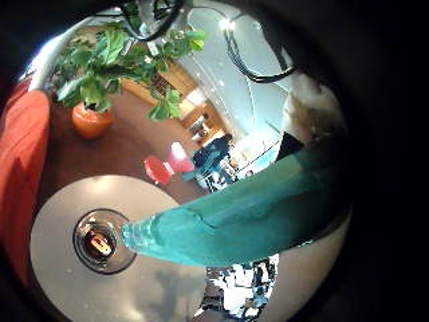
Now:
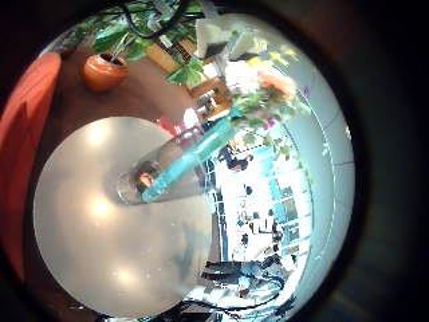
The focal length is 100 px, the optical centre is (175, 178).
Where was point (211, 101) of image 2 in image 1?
[203, 126]
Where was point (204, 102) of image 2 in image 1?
[198, 129]
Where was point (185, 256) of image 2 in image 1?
[164, 303]
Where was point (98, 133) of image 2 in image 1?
[66, 199]
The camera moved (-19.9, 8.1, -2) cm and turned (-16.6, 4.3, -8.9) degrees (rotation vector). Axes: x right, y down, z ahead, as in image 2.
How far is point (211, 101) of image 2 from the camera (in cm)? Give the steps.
Same point in image 1: (203, 126)
Lens distortion: too large to triangulate
Depth ≈ 478.1 cm
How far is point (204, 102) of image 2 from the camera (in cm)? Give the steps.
Same point in image 1: (198, 129)
Lens distortion: too large to triangulate
Depth ≈ 491.6 cm
